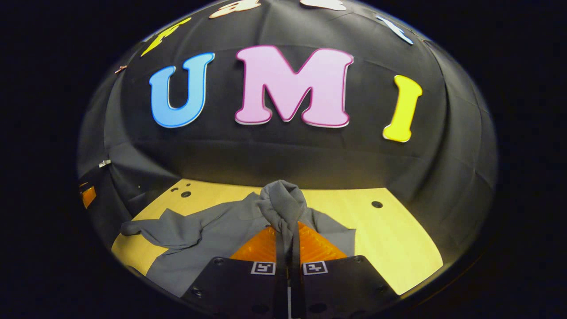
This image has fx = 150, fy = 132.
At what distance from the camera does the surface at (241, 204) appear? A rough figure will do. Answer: 48 centimetres.
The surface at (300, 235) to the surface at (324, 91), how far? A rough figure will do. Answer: 41 centimetres.
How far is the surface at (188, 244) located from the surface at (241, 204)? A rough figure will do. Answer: 26 centimetres.
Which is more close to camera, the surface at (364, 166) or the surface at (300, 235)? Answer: The surface at (300, 235).
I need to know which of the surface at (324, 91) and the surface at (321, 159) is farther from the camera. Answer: The surface at (321, 159).
